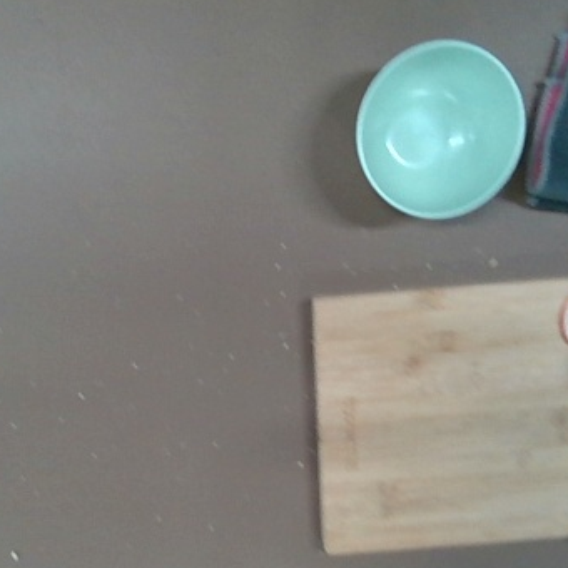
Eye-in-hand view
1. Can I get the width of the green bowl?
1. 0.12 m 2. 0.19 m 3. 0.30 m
1
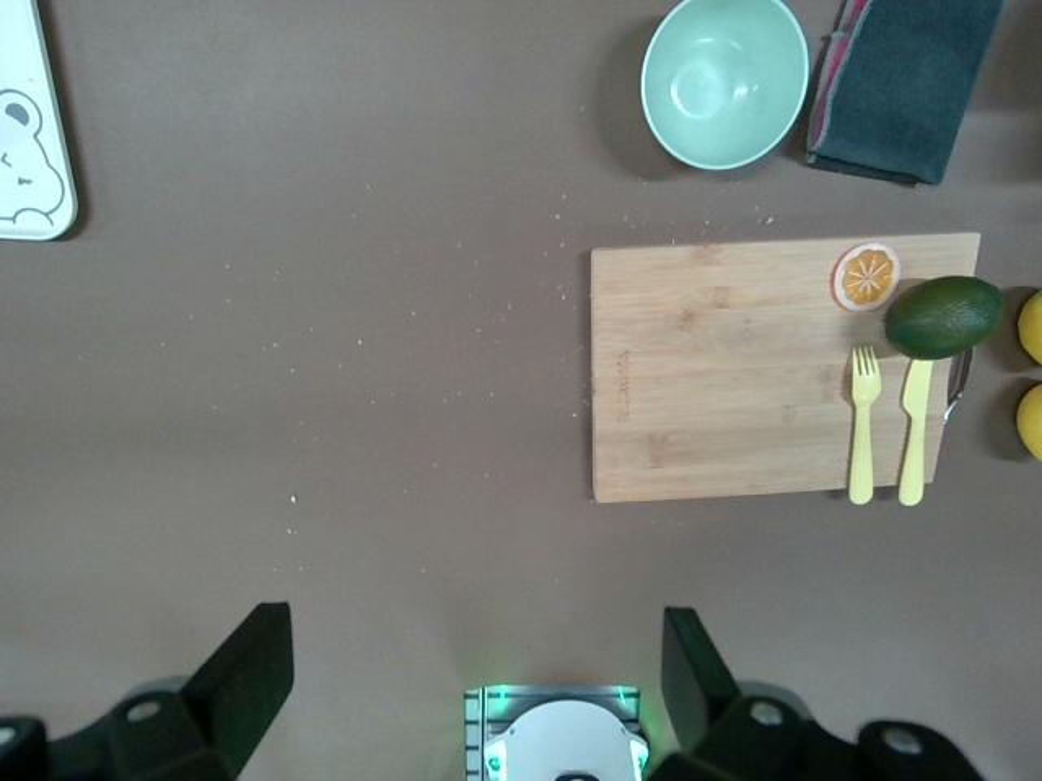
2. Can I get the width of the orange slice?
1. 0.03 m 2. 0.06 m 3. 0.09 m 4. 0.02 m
2
